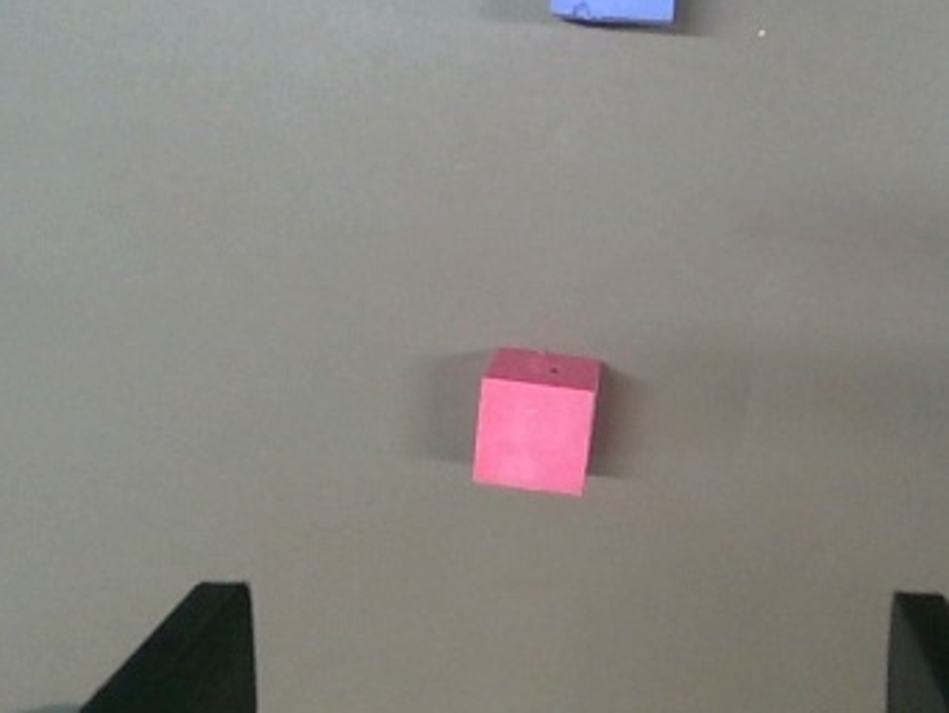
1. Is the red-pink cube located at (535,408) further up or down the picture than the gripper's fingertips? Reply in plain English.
In the picture, the red-pink cube located at (535,408) appears further up.
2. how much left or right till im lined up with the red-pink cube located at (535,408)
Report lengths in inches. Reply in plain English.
In the left-right direction, the red-pink cube located at (535,408) is displaced from the claw by 1.8 inches left.
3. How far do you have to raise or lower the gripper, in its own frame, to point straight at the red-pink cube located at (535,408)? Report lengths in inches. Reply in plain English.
The up/down move of the end effector in its own frame that lines it up with the red-pink cube located at (535,408) is 2.3 inches down.
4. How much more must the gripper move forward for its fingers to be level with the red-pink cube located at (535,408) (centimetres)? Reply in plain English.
Projected onto the approach axis, the distance from the fingertips to the red-pink cube located at (535,408) comes to 40.6 centimetres.
